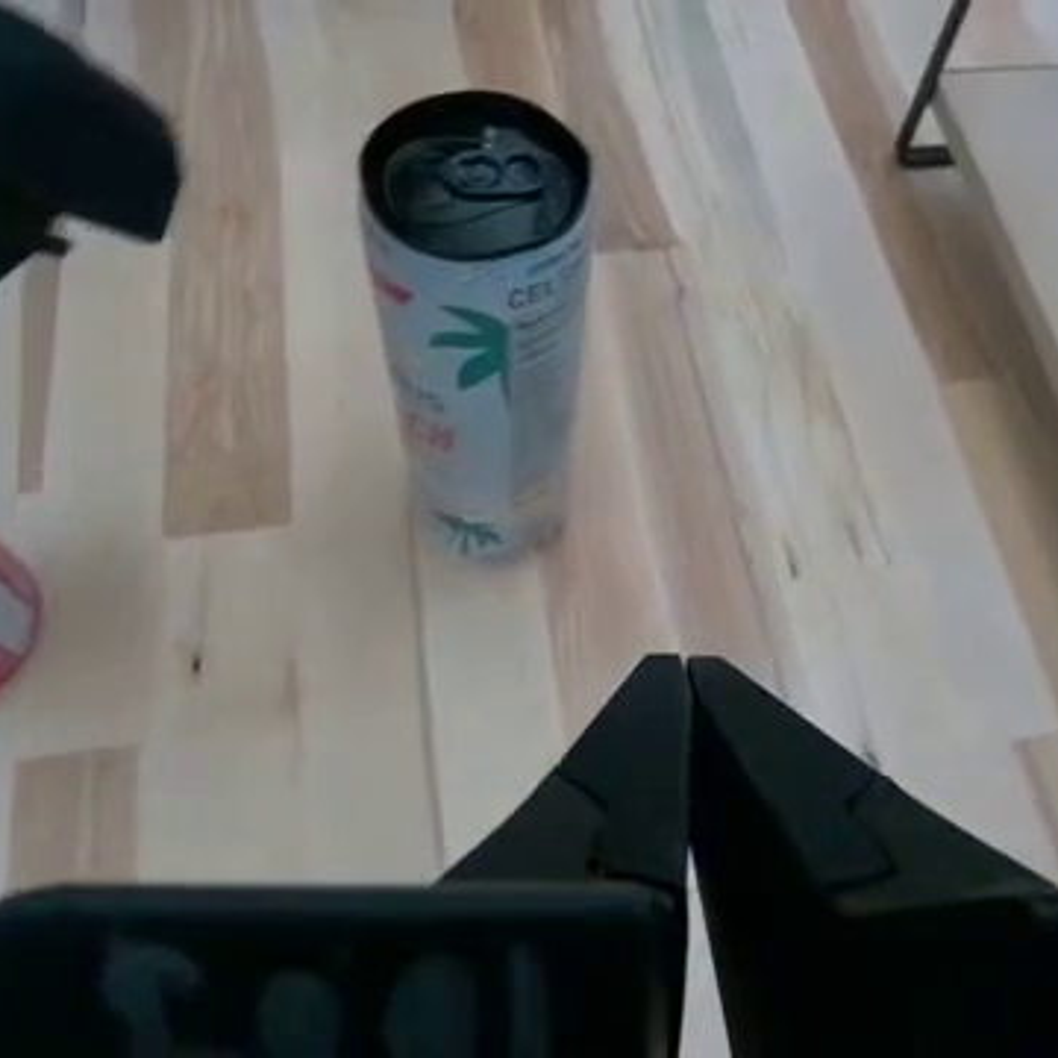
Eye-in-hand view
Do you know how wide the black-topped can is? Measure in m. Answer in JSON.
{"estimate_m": 0.051}

